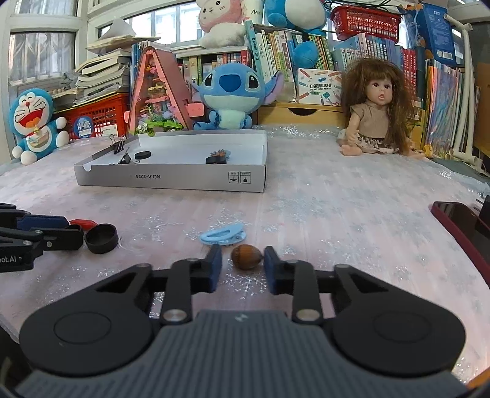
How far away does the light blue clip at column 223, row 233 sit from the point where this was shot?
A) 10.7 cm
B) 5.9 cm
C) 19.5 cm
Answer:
C
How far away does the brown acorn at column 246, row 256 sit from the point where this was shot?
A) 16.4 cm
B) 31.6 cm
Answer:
A
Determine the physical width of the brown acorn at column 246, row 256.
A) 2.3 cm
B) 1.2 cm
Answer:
A
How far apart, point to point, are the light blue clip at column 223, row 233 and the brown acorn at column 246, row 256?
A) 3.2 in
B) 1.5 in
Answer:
B
